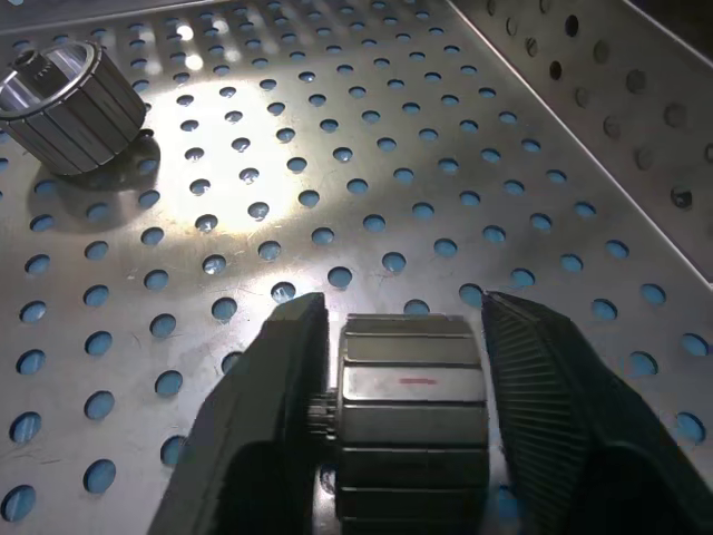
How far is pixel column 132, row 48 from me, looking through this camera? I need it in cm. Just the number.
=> 18.3
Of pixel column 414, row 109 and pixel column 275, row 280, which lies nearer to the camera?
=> pixel column 275, row 280
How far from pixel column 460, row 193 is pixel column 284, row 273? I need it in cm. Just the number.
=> 6.1
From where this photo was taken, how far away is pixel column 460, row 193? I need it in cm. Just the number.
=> 13.9
